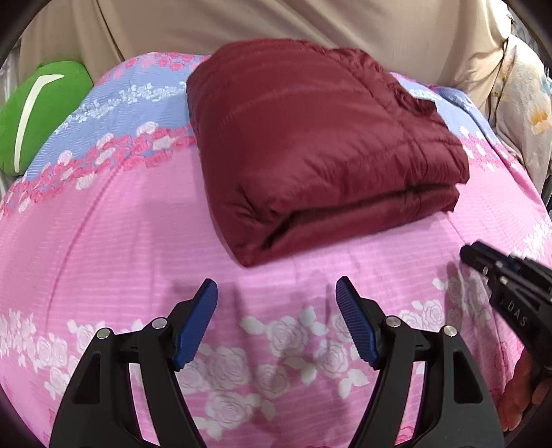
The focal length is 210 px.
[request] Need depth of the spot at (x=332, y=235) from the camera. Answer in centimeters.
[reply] 13.9 centimeters
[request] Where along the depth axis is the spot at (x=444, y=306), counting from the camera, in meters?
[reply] 0.126 meters
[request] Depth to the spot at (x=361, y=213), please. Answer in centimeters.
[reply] 13.6 centimeters
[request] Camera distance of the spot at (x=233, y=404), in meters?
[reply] 0.083 meters
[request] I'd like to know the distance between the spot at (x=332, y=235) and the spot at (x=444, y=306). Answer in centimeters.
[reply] 12.2 centimeters
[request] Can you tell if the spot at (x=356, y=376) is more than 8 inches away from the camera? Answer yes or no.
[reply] No
